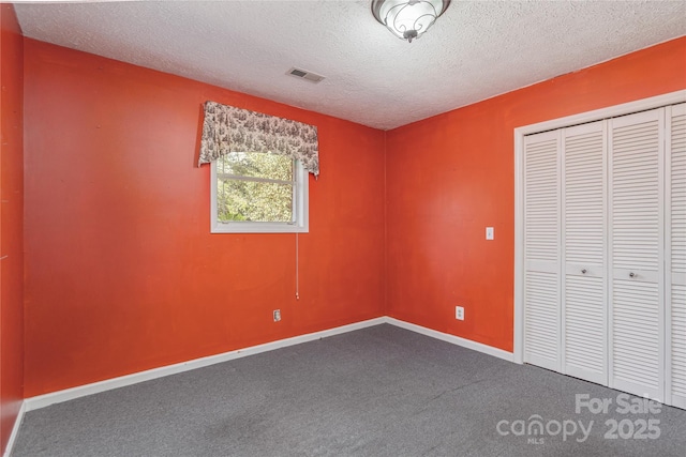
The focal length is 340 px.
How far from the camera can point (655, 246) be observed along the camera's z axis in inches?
90.7

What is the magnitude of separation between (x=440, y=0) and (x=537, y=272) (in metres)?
2.24

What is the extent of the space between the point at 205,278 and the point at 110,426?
1.17 meters

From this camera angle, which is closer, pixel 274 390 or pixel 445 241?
pixel 274 390

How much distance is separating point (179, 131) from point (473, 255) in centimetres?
286

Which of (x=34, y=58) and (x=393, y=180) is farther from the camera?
(x=393, y=180)

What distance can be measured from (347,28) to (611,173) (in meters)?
2.13

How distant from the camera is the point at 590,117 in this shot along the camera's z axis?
8.44 ft

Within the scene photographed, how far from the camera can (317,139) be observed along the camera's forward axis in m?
3.62

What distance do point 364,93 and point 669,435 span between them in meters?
3.12

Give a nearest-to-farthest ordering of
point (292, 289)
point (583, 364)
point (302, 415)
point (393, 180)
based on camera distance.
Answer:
point (302, 415) → point (583, 364) → point (292, 289) → point (393, 180)

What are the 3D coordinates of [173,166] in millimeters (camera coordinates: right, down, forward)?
(-1366, -500, 2756)

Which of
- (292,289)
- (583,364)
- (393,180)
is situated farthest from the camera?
(393,180)

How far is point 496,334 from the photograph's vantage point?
3145 millimetres

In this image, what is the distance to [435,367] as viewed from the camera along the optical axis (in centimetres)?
288

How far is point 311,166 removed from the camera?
3527 millimetres

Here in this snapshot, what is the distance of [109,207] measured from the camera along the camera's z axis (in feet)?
8.14

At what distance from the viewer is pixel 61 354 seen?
2.31 metres

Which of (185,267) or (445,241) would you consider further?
(445,241)

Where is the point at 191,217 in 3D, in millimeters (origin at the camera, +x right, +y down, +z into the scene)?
(-1259, -89, 2846)

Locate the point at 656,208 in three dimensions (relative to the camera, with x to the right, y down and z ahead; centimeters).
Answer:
(210, -14, 229)

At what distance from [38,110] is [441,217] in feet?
11.2

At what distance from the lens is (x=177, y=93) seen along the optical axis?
2773 mm
